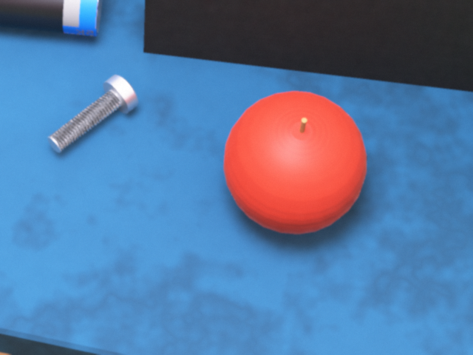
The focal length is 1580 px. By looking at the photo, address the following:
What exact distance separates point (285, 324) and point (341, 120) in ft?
0.326

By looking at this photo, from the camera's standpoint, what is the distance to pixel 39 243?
75.2 cm

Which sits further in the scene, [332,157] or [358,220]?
[358,220]

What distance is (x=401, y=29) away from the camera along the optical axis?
76.1cm

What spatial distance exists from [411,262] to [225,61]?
14.1 centimetres

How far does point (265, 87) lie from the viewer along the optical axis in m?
0.799

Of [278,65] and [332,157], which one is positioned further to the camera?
[278,65]

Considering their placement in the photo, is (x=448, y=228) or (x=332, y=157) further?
(x=448, y=228)

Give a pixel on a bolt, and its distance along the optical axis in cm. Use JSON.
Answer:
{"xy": [96, 112], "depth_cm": 77.1}

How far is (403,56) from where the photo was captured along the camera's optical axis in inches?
30.82

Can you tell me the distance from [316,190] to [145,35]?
0.437ft

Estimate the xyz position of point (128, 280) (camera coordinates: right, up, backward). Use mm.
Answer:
(-51, -49, -747)

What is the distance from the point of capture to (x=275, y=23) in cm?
76.8

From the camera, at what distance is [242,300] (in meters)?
0.746

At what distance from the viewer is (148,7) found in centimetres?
76.6

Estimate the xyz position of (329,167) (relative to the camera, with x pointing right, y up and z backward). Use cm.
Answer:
(4.2, 0.5, -71.7)

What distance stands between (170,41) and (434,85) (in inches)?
5.37

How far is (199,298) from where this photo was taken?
74.5 cm
